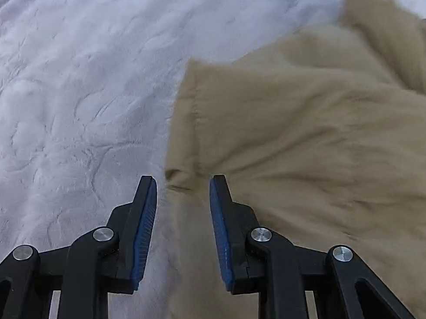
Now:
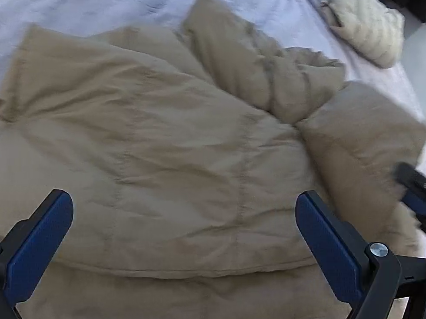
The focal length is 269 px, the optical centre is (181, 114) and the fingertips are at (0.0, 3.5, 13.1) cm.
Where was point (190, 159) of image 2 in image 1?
[411, 188]
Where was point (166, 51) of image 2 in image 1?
[356, 59]
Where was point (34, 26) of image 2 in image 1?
[195, 64]
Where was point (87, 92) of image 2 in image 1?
[295, 138]
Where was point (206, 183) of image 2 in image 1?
[421, 207]
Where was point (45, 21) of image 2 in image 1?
[181, 43]
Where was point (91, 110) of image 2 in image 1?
[307, 160]
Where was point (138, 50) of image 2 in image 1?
[332, 66]
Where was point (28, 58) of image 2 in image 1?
[204, 110]
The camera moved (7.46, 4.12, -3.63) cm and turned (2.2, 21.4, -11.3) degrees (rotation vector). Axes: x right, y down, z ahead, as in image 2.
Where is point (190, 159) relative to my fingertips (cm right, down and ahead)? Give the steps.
In image 1: (411, 188)
Lens distortion: too large to triangulate
Estimated depth ~ 19.6 cm
Right of the camera = (x - centre x) * depth / focal length = (190 - 181) * 19.6 / 269 = 0.7 cm
Down from the camera = (y - centre y) * depth / focal length = (159 - 114) * 19.6 / 269 = 3.3 cm
From the fingertips = (right, down, depth) - fingertips = (0.7, 3.3, 19.6) - (0.0, 3.5, 13.1) = (0.7, -0.2, 6.5) cm
If I closed now, would that point be between the fingertips? no
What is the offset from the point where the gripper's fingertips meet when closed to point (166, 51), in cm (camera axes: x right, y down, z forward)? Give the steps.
In image 1: (356, 59)
Lens distortion: too large to triangulate
Estimated depth ~ 23.2 cm
Right of the camera ~ -1.3 cm
Down from the camera ~ -5.6 cm
From the fingertips = (right, down, depth) - fingertips = (-1.3, -5.6, 23.2) - (0.0, 3.5, 13.1) = (-1.3, -9.1, 10.1) cm
If I closed now, would that point be between the fingertips? no
